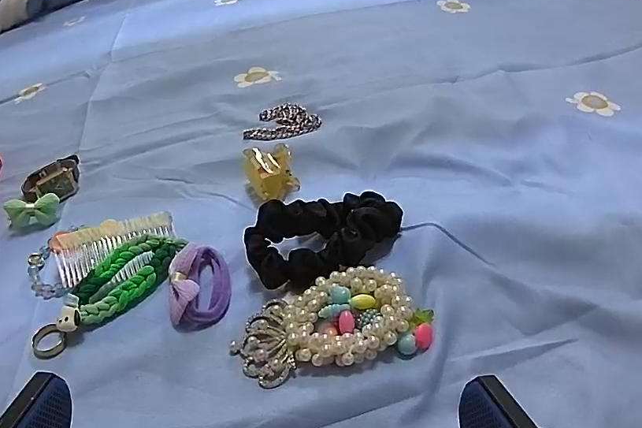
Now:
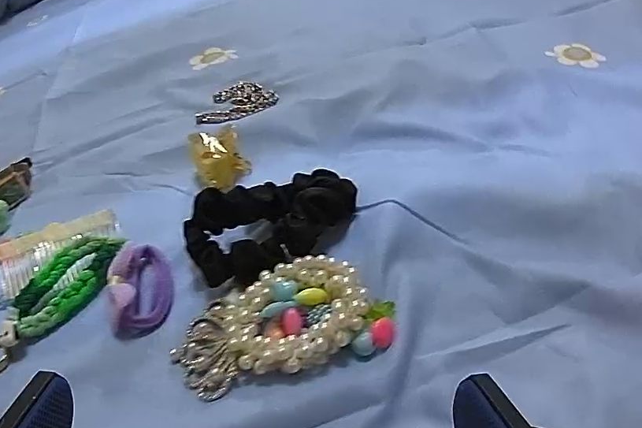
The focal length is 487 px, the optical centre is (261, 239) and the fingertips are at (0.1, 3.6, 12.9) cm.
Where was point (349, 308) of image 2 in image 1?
[398, 312]
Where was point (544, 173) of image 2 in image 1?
[561, 208]
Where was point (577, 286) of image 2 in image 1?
[586, 307]
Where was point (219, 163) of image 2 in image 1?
[271, 178]
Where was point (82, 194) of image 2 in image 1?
[133, 195]
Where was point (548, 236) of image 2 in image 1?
[562, 263]
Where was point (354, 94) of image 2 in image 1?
[394, 125]
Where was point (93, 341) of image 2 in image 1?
[152, 332]
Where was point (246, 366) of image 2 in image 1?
[305, 358]
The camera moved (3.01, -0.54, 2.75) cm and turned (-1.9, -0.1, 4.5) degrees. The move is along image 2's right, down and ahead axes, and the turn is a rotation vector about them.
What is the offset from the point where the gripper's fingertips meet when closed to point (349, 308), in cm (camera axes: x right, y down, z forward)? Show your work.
In image 1: (398, 312)
Lens distortion: too large to triangulate
Depth ≈ 19.1 cm
Right of the camera = (x - centre x) · depth / focal length = (349 - 261) · 19.1 / 487 = 3.5 cm
Down from the camera = (y - centre y) · depth / focal length = (308 - 239) · 19.1 / 487 = 2.7 cm
From the fingertips = (right, down, depth) - fingertips = (3.5, 2.7, 19.1) - (0.1, 3.6, 12.9) = (3.4, -0.9, 6.2) cm
Between the fingers? no
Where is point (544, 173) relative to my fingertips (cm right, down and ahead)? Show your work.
In image 1: (561, 208)
Lens distortion: too large to triangulate
Depth ≈ 22.6 cm
Right of the camera ≈ 15.1 cm
Down from the camera ≈ -3.5 cm
From the fingertips = (right, down, depth) - fingertips = (15.1, -3.5, 22.6) - (0.1, 3.6, 12.9) = (15.0, -7.1, 9.7) cm
Between the fingers? no
